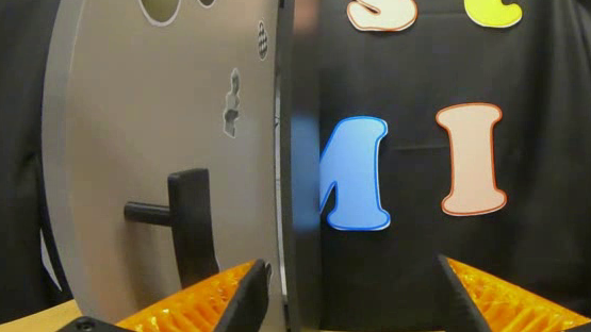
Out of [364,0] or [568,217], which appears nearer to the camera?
[568,217]

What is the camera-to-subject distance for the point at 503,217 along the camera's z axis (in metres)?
0.677

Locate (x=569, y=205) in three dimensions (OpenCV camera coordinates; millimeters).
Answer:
(600, 126, 604)

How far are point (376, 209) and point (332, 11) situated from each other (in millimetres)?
554

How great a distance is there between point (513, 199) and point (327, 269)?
0.476 m

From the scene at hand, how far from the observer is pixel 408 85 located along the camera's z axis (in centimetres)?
72.9

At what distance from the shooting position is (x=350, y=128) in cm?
77.4

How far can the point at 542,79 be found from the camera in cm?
62.0

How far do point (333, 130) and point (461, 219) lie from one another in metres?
0.374

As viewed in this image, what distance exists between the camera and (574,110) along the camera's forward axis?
584 mm

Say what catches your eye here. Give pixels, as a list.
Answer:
- dark bar handle [187,223]
- shoe cabinet door [144,134]

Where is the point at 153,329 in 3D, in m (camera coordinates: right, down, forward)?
(-0.050, 0.063, 0.098)

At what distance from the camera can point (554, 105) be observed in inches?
23.94

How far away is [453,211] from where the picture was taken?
715 millimetres

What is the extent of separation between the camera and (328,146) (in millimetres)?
792

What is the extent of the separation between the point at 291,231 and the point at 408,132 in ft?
1.383

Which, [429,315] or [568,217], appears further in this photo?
[429,315]
